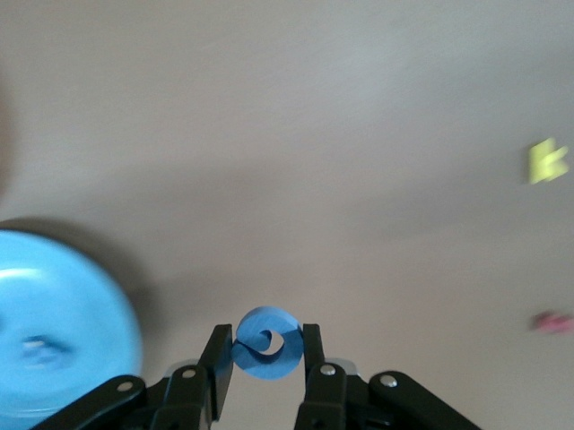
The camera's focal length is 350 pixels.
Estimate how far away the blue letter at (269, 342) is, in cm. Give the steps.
True size ≈ 3.2 cm
Edge pixels: (262, 378), (277, 307)
Apparent size = √((277 - 262)² + (378 - 307)²) = 73 px
Depth = focal length × true size / apparent size = 350 × 3.2 / 73 = 15.3 cm
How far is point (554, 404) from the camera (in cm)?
37.3
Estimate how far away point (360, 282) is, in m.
0.319
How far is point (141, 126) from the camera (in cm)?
27.1
